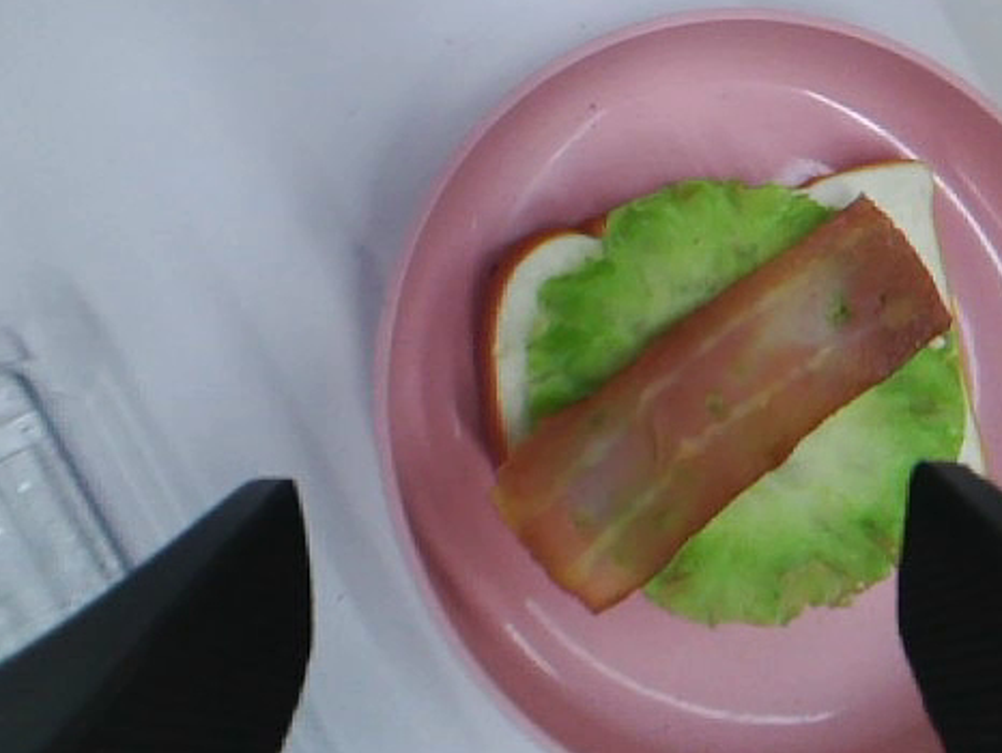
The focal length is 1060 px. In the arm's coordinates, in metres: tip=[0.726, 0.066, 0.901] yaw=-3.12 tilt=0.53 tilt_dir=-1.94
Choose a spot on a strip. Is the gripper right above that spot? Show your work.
Strip: pixel (624, 474)
Going straight down, the gripper lands at: (451, 462)
Gap right in the picture ≈ 0.040 m
Gap up in the picture ≈ -0.002 m
Picture right, in the arm's axes = (cos(yaw), sin(yaw)) = (cos(-3.12), sin(-3.12)) = (-1.000, -0.022)
Picture up, in the arm's axes = (-sin(yaw), cos(yaw)) = (0.022, -1.000)
Move = gap right * picture right + gap up * picture up = 0.040 * (-1.000, -0.022) + (-0.002) * (0.022, -1.000) = (-0.040, 0.001) m
Target = tip + move = (0.726, 0.066) + (-0.040, 0.001) = (0.686, 0.067) m
Distance to move = sqrt((-0.040)^2 + 0.001^2) = 0.040 m
Lined up (within 0.02 m)? 0.040 >= 0.02, so no
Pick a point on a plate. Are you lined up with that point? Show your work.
Plate: pixel (796, 721)
Going straight down, the gripper lands at: (451, 462)
Gap right in the picture ≈ 0.094 m
Gap up in the picture ≈ -0.068 m
Picture right, in the arm's axes = (cos(yaw), sin(yaw)) = (cos(-3.12), sin(-3.12)) = (-1.000, -0.022)
Picture up, in the arm's axes = (-sin(yaw), cos(yaw)) = (0.022, -1.000)
Move = gap right * picture right + gap up * picture up = 0.094 * (-1.000, -0.022) + (-0.068) * (0.022, -1.000) = (-0.095, 0.066) m
Target = tip + move = (0.726, 0.066) + (-0.095, 0.066) = (0.631, 0.132) m
Distance to move = sqrt((-0.095)^2 + 0.066^2) = 0.116 m
Lined up (within 0.02 m)? 0.116 >= 0.02, so no
